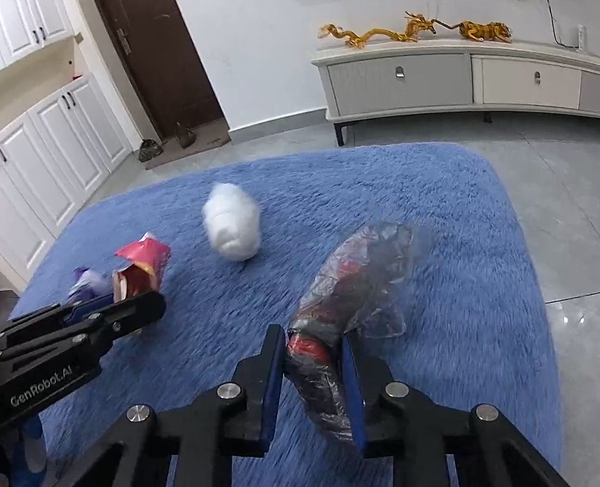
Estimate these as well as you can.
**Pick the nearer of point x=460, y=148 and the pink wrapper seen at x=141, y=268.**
The pink wrapper seen at x=141, y=268

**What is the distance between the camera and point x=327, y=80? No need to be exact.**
~1.06 meters

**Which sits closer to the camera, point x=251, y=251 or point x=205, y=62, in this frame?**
Point x=251, y=251

